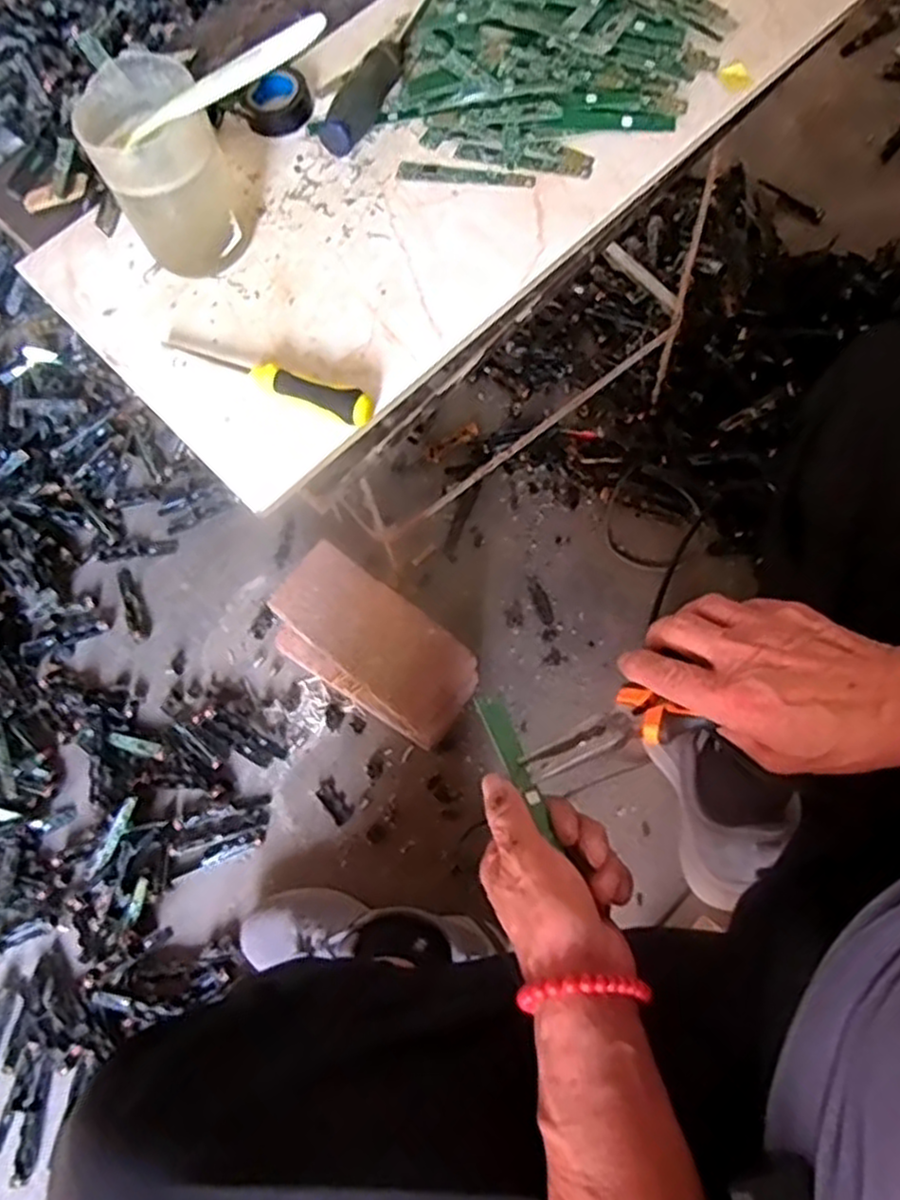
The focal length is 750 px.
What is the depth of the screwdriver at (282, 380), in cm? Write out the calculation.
Edges: (171, 339), (370, 420)
Physical size parallel to the image plane ≈ 13.9 cm
Size in the image = √((370 - 171)² + (420 - 339)²) = 215 px
Distance from the camera = focal length · physical size / size in the image = 750 · 13.9 / 215 = 48.5 cm
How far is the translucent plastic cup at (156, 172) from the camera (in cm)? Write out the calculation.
Edges: (106, 62), (230, 260)
Physical size parallel to the image plane ≈ 15.1 cm
Size in the image = √((230 - 106)² + (260 - 62)²) = 234 px
Distance from the camera = focal length · physical size / size in the image = 750 · 15.1 / 234 = 48.4 cm
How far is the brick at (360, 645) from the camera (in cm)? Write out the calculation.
Edges: (283, 580), (462, 712)
Physical size parallel to the image plane ≈ 25.7 cm
Size in the image = √((462 - 283)² + (712 - 580)²) = 222 px
Distance from the camera = focal length · physical size / size in the image = 750 · 25.7 / 222 = 86.8 cm
